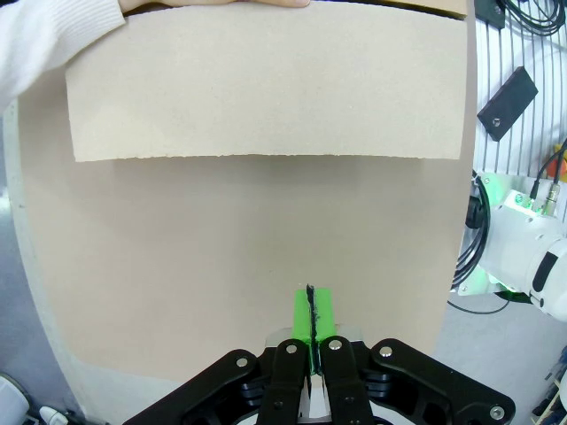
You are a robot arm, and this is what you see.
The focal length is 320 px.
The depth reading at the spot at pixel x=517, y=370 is 1.068 m.
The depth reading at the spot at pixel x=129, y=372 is 0.437 m.
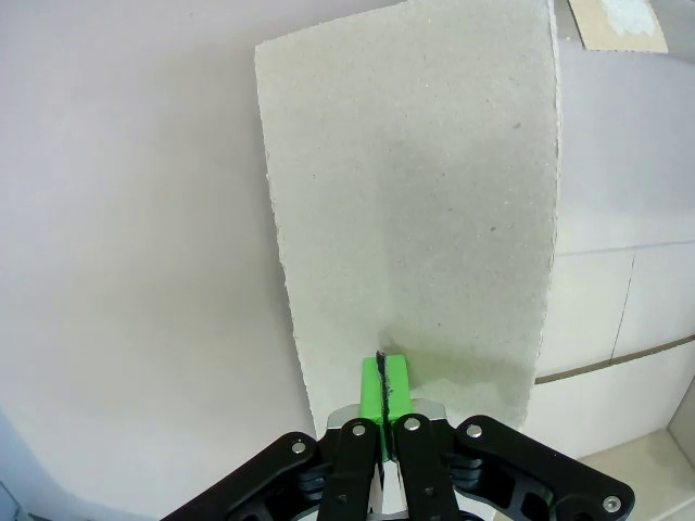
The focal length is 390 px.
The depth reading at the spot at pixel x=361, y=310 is 0.150 m.
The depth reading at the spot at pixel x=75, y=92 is 0.178 m.
